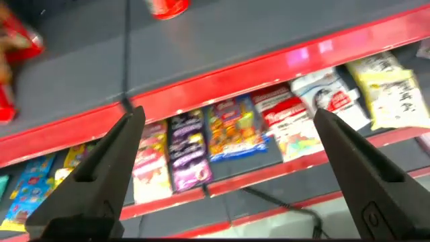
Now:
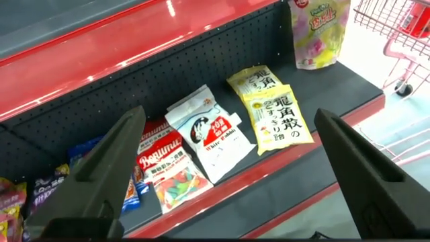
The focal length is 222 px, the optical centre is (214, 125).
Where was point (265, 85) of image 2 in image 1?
[383, 69]
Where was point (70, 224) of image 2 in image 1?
on the gripper
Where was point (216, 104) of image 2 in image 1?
[336, 80]
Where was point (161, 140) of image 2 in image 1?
[284, 102]
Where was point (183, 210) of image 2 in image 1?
[300, 162]
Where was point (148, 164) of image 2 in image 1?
[274, 120]
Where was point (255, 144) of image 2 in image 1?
[370, 120]
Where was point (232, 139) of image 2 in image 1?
[350, 112]
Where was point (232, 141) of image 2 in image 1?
[350, 114]
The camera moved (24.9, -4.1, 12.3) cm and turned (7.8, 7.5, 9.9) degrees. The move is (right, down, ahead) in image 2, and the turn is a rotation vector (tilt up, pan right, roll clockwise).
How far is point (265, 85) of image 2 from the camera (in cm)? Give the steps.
Match in image 1: (383, 69)
Lens distortion: small
Corrected for the turn = (383, 69) rotated by (-7.8, -7.5, -9.9) degrees = (329, 81)
Disparity in x = 329 - 265 = 64 px
Pixels from centre = 329 - 214 = 115 px
Depth = (focal length * move right - pixels from centre * move ahead) / disparity = (222 * 24.9 - 115 * 12.3) / 64 = (5527.8 - 1414.5) / 64 = 4113.3 / 64 = 64.3 cm
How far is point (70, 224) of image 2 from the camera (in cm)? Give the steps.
Match in image 1: it moves with the camera, so can't triangulate
Estimated depth: about 6.2 cm
